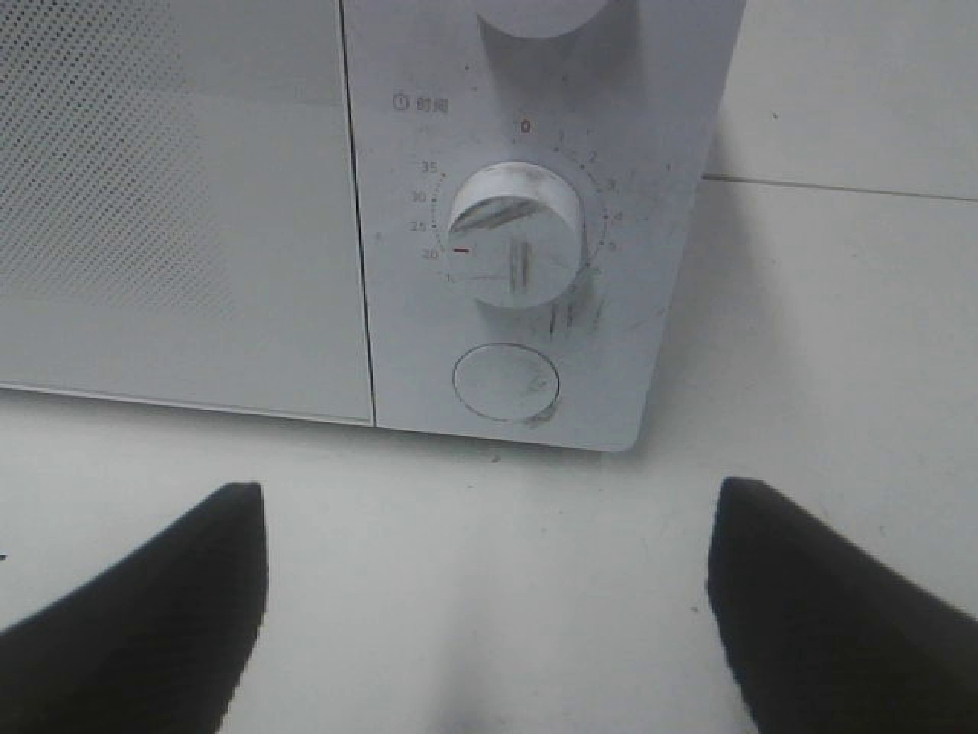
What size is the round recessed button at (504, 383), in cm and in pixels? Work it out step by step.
True size ≈ 3.5 cm
Edge pixels: (454, 383), (558, 383)
Apparent size = 558 − 454 = 104 px
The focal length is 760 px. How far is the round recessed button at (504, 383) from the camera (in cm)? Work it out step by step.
Depth = focal length × true size ÷ apparent size = 760 × 3.5 ÷ 104 = 25.6 cm
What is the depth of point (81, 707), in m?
0.066
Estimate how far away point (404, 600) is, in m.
0.244
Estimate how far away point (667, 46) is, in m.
0.180
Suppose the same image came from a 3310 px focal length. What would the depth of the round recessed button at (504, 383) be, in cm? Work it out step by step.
Depth = focal length × true size ÷ apparent size = 3310 × 3.5 ÷ 104 = 111.4 cm
